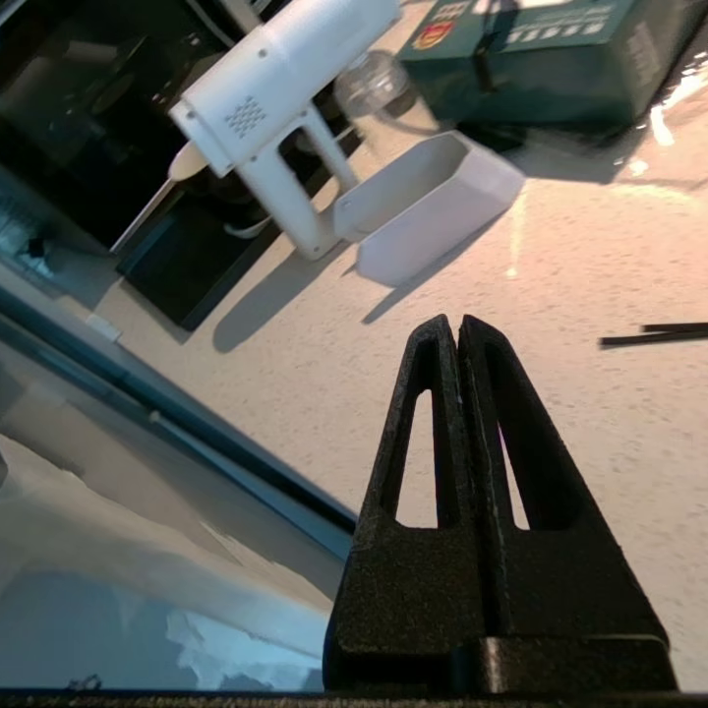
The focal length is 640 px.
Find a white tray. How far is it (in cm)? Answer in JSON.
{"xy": [429, 201], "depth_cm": 51.7}
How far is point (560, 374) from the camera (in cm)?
41.9
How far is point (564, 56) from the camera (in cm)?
49.3
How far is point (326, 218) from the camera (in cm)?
63.4
